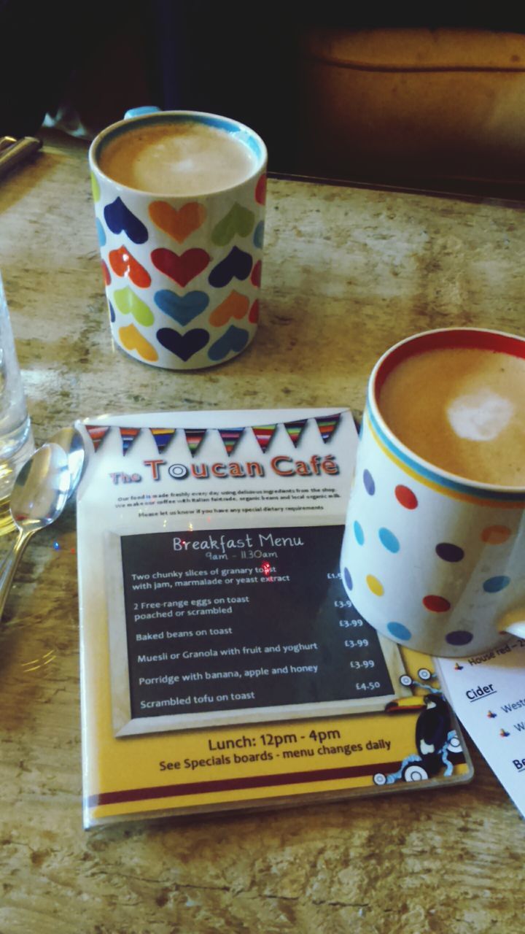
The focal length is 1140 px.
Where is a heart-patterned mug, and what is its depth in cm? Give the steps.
Position in the image: (180, 234)
Opposite edges: (173, 111), (188, 369)
Size in pixels = √((188 − 173)² + (369 − 111)²) = 258 px
Real size ≈ 12.1 cm
Distance = focal length × real size ÷ size in pixels = 1140 × 12.1 ÷ 258 = 53.5 cm
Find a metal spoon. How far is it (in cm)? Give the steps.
Position in the image: (72, 453)
Opposite edges: (67, 427), (70, 498)
Size in pixels = √((70 − 67)² + (498 − 427)²) = 71 px
Real size ≈ 3.2 cm
Distance = focal length × real size ÷ size in pixels = 1140 × 3.2 ÷ 71 = 51.4 cm
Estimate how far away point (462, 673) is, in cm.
44.0
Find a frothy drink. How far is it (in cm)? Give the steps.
Position in the image: (178, 157)
Opposite edges: (99, 157), (254, 162)
Size in pixels = √((254 − 99)² + (162 − 157)²) = 155 px
Real size ≈ 7.4 cm
Distance = focal length × real size ÷ size in pixels = 1140 × 7.4 ÷ 155 = 54.4 cm
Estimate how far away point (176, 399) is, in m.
0.551
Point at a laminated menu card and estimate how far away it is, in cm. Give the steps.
Position in the image: (238, 624)
Opposite edges: (153, 414), (305, 800)
Size in pixels = √((305 − 153)² + (800 − 414)²) = 415 px
Real size ≈ 16.2 cm
Distance = focal length × real size ÷ size in pixels = 1140 × 16.2 ÷ 415 = 44.5 cm
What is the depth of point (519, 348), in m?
0.449
